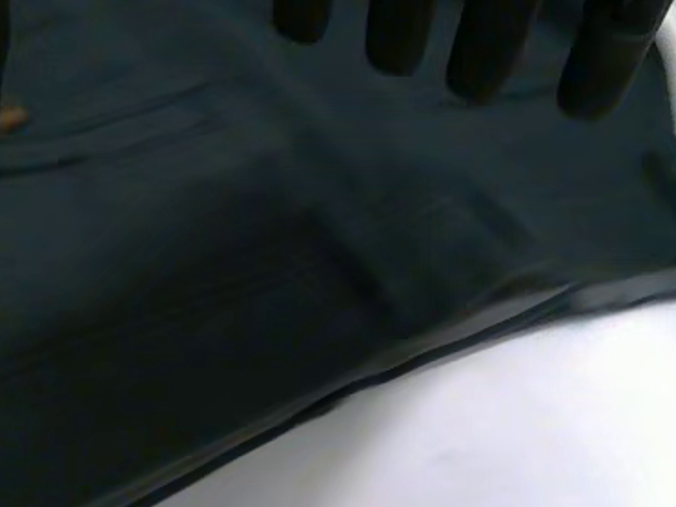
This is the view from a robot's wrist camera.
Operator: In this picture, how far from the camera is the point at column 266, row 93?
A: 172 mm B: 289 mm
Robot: B: 289 mm
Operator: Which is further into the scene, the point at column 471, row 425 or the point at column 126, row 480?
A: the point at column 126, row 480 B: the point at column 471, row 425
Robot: B: the point at column 471, row 425
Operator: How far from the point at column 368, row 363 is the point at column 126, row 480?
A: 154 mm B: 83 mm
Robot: B: 83 mm
